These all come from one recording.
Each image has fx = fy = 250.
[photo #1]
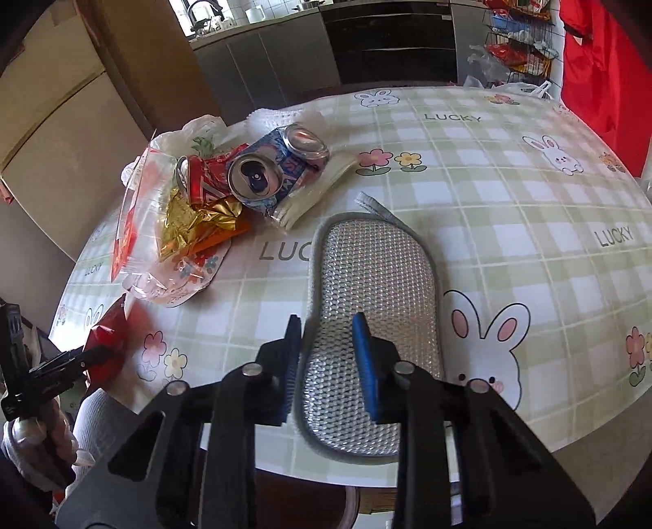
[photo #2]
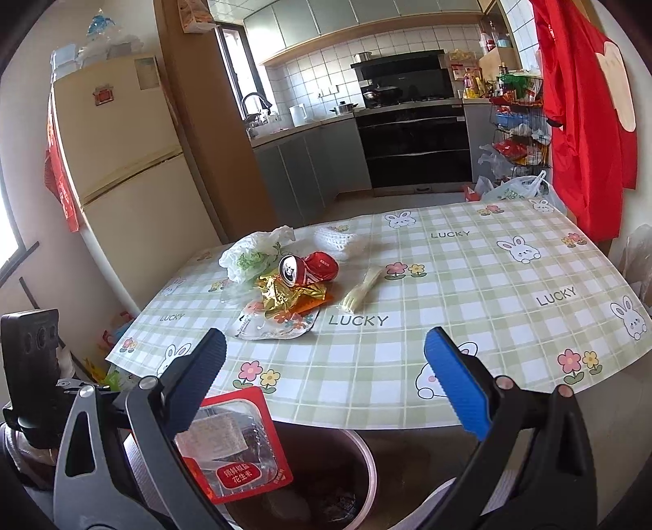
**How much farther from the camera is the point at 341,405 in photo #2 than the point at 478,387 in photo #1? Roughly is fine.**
0.20m

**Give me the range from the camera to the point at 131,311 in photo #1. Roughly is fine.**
0.24m

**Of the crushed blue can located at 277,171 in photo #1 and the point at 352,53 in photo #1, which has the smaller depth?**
the crushed blue can located at 277,171 in photo #1

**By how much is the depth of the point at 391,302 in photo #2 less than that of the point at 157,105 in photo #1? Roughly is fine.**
0.19m

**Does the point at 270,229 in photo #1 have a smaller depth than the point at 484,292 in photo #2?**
yes

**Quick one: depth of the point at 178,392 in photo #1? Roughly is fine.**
0.06m

